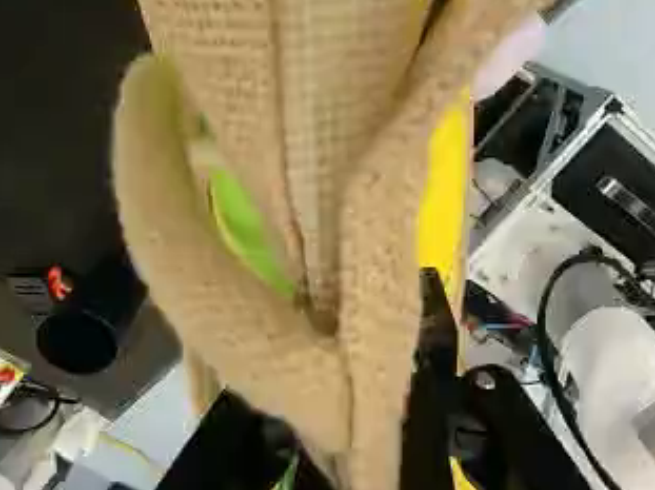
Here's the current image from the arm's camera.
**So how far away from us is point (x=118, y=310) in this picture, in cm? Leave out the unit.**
61.0

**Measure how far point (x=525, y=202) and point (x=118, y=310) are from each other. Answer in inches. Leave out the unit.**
23.1

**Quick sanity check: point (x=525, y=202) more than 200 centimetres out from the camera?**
No.

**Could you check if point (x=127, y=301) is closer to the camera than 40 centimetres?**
No.

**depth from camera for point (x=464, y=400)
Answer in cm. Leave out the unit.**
12.9

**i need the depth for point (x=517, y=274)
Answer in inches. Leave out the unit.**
32.7

